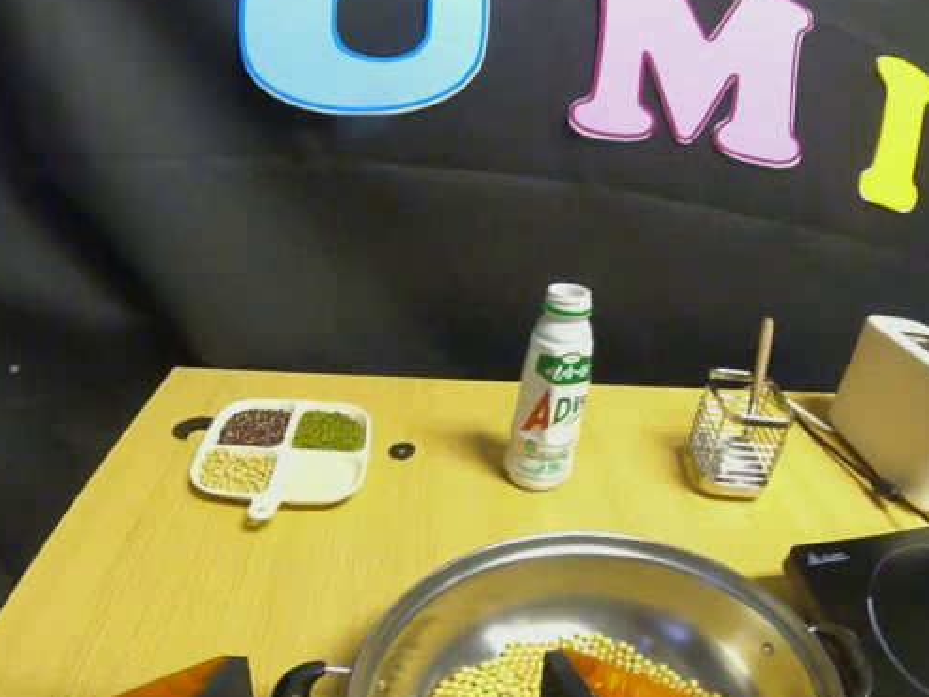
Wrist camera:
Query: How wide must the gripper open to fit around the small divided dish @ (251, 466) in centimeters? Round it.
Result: around 16 cm
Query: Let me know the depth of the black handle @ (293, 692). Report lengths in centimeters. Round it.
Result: around 26 cm
